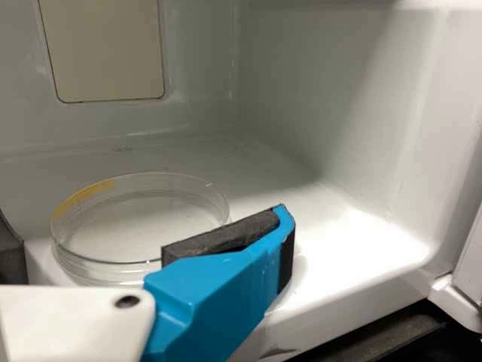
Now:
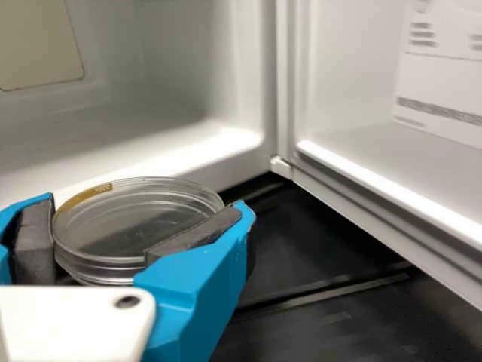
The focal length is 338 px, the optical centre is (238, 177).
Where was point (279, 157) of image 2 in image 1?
[449, 282]
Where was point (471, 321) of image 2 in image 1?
out of view
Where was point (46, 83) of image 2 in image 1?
[116, 98]
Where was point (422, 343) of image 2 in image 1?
out of view
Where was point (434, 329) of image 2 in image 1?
out of view
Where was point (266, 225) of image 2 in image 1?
out of view
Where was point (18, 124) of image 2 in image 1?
[75, 145]
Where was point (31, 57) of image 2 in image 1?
[103, 65]
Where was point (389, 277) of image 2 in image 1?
out of view
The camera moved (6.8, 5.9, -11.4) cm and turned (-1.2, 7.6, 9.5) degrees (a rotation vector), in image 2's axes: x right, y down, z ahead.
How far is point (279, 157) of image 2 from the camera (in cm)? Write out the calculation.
In image 1: (449, 282)
Lens distortion: small
With the camera's turn undone = (449, 282) rotated by (1.2, -7.6, -9.5) degrees = (403, 237)
Disparity in x = 403 − 279 = 124 px
Pixels from centre = 403 − 238 = 165 px
Depth = (focal length × move right − pixels from centre × move ahead) / disparity = (338 × 6.8 − 165 × (-11.4)) / 124 = (2298.4 − (-1881)) / 124 = 4179.4 / 124 = 33.7 cm
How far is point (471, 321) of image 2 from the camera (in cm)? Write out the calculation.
In image 1: out of view, so can't triangulate
Depth ≈ 21.2 cm
